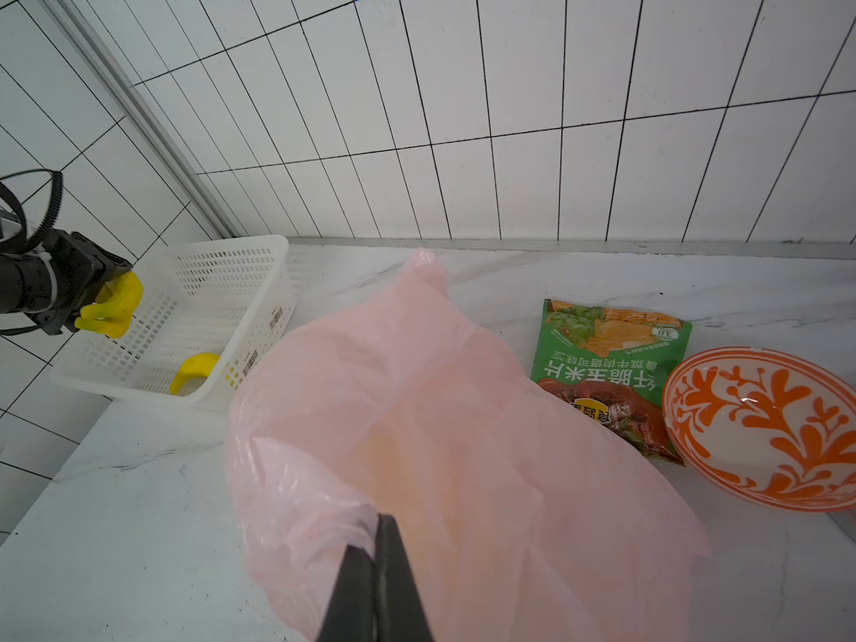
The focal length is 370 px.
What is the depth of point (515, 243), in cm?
53.6
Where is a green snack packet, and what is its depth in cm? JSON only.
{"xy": [608, 364], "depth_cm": 34.5}
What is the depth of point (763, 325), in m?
0.345
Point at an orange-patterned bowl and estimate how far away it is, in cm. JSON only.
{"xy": [780, 426], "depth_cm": 28.1}
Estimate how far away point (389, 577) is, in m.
0.072
